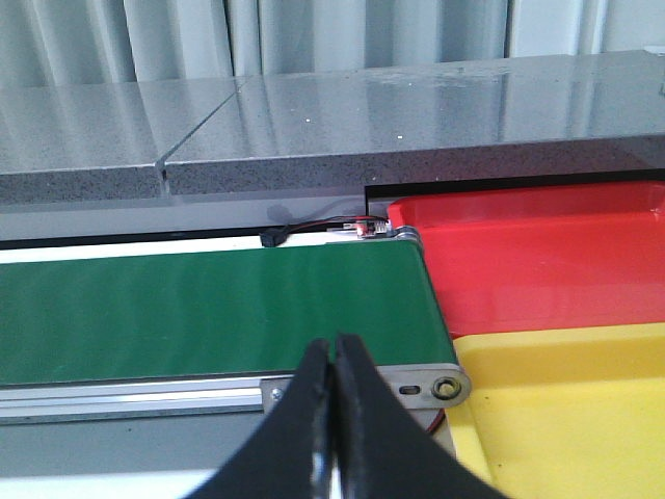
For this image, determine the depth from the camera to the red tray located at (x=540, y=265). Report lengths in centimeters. 48.5 cm
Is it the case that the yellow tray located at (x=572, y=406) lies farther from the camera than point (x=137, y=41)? No
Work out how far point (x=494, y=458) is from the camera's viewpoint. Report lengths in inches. 11.5 in
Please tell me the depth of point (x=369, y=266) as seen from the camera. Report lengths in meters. 0.369 m
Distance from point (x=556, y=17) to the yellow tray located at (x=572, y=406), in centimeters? 91.7 cm
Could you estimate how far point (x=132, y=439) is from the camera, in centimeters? 30.7 cm
